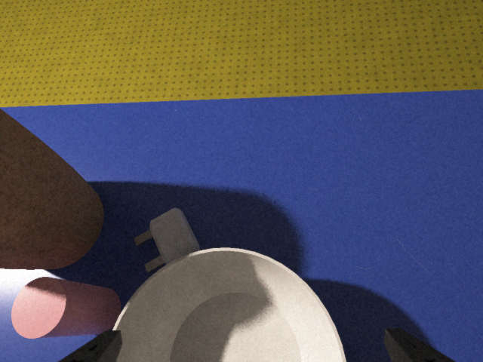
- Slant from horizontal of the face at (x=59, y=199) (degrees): 87°
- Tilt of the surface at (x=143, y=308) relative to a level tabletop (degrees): 76°
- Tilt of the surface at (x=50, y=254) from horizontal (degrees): 84°
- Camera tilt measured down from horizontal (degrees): 66°
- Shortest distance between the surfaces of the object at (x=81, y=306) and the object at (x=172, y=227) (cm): 2.9 centimetres
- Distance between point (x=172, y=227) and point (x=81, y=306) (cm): 7.4 centimetres
